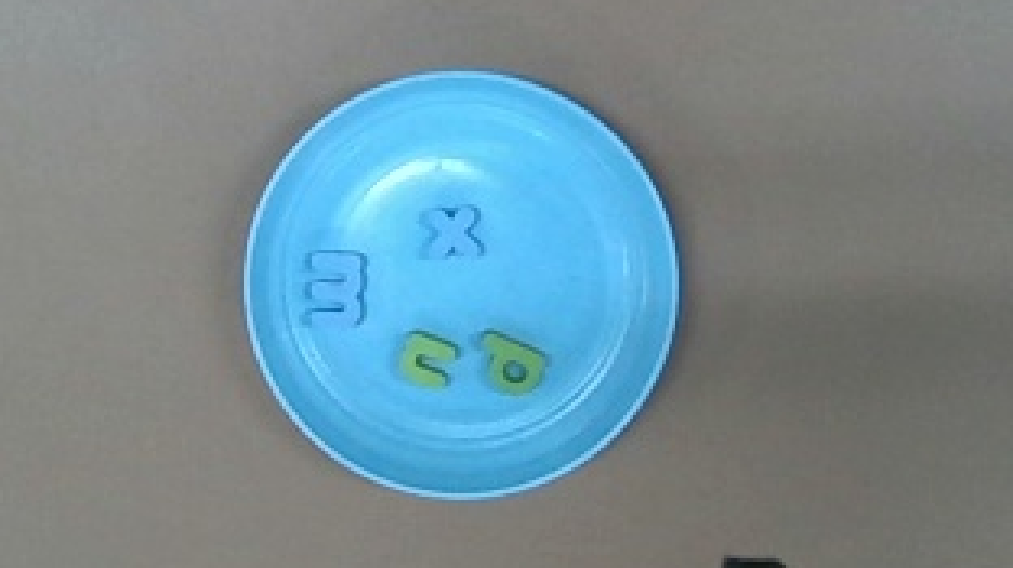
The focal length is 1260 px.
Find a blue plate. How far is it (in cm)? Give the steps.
Location: (462, 245)
Edges: (245, 285), (676, 285)
Apparent size = 676 - 245 = 431 px
Actual size ≈ 20.0 cm
Distance from the camera = focal length · actual size / apparent size = 1260 · 20.0 / 431 = 58.5 cm
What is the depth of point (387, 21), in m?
0.597
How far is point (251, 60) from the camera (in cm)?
60.1
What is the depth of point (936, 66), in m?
0.589
